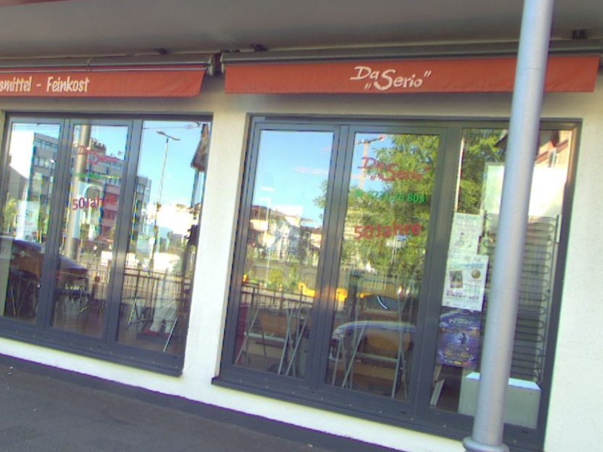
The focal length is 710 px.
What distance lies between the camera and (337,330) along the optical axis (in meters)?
6.49

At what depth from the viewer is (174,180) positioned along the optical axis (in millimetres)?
16696

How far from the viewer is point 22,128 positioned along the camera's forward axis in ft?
25.6

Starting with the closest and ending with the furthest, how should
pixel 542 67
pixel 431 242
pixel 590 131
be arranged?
pixel 542 67 < pixel 590 131 < pixel 431 242

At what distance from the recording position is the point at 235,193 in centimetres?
647

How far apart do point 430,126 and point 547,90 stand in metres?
3.83

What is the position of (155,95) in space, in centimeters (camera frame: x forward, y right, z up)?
(637, -133, 114)

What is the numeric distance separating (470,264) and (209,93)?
2.72 m

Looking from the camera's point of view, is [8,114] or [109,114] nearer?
[109,114]

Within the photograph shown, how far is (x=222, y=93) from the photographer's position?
21.6ft

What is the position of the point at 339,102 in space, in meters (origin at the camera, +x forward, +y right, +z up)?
(6.20, 0.30, 1.00)

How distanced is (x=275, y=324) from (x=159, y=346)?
6.25 ft

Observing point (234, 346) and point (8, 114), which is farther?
point (8, 114)

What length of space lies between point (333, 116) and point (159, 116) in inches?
69.2

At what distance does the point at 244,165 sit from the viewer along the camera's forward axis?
21.3ft

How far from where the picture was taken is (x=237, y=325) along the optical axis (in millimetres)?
6381

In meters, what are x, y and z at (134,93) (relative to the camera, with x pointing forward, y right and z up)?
(6.47, -1.55, 1.19)

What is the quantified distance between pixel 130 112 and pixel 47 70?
93 cm

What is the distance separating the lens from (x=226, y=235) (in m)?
6.45

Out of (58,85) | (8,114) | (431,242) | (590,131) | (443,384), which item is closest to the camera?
(590,131)

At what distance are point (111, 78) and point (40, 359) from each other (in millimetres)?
2853

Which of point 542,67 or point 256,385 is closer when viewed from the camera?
point 542,67

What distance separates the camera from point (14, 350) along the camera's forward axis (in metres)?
7.14
